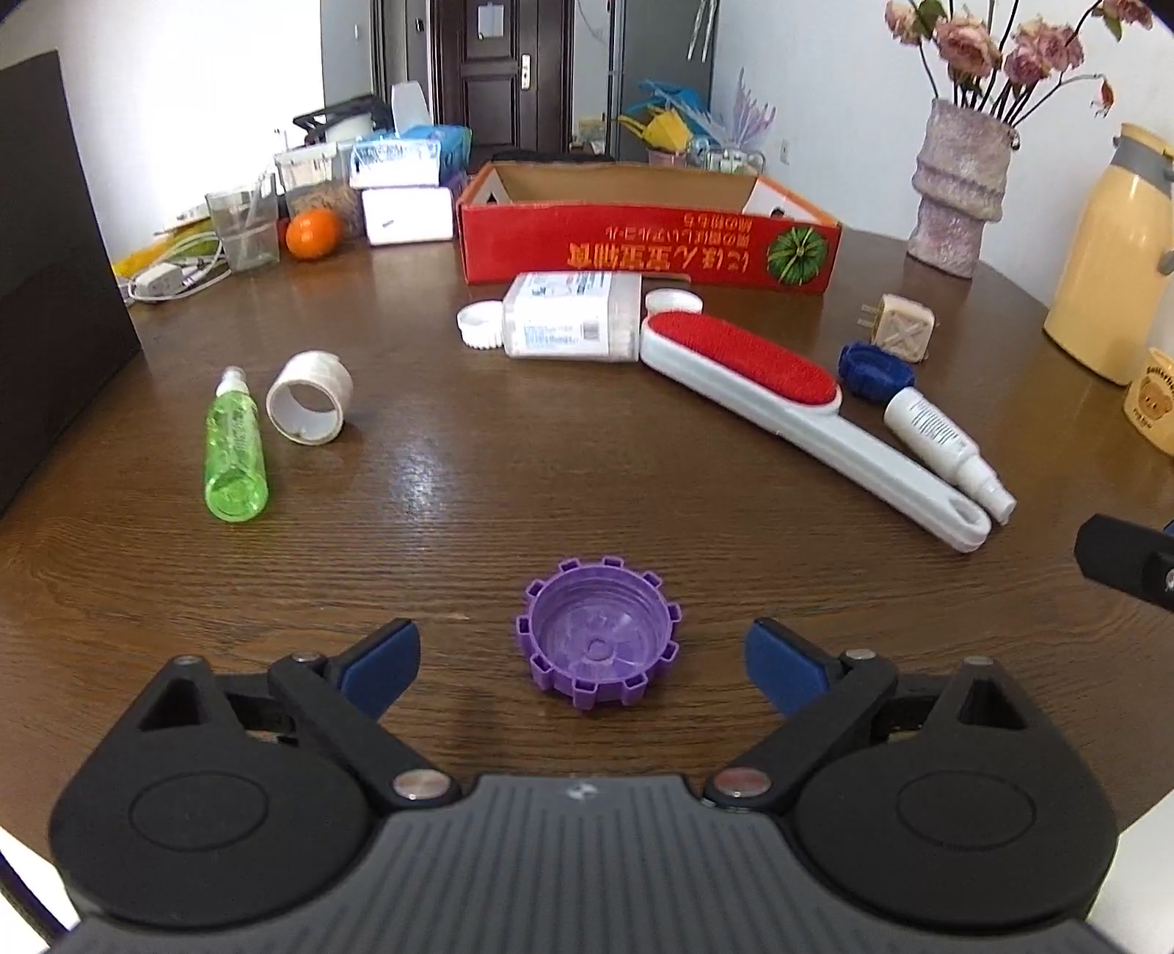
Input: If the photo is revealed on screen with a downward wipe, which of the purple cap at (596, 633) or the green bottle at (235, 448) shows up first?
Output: The green bottle.
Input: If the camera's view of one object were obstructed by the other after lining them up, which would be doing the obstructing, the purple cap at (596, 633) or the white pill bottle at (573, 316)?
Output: The purple cap.
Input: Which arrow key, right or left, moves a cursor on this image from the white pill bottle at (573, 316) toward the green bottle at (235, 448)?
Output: Left.
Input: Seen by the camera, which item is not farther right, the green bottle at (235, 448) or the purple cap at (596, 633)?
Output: The green bottle.
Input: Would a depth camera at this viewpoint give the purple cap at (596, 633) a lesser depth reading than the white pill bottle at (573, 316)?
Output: Yes.
